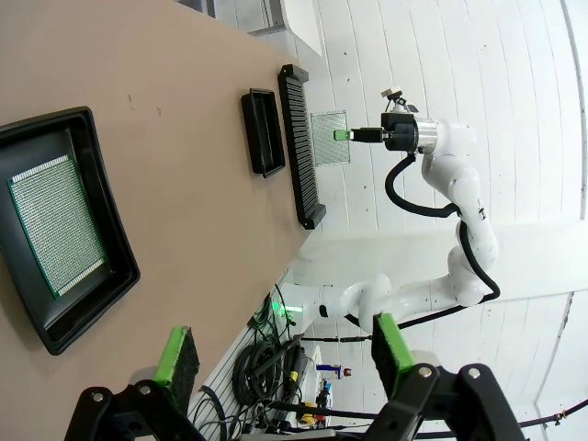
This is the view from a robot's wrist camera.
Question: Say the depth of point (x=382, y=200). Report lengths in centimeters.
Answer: about 206 cm

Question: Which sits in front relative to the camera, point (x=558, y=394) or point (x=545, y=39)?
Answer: point (x=545, y=39)

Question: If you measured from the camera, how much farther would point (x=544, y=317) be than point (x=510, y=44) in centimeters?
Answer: about 40 cm

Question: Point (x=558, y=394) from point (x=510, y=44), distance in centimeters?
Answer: about 294 cm

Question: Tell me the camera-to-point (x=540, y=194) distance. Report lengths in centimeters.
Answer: about 172 cm

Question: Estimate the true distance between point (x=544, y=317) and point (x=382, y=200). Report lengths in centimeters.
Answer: about 158 cm

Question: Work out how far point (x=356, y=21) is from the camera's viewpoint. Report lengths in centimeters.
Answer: about 178 cm

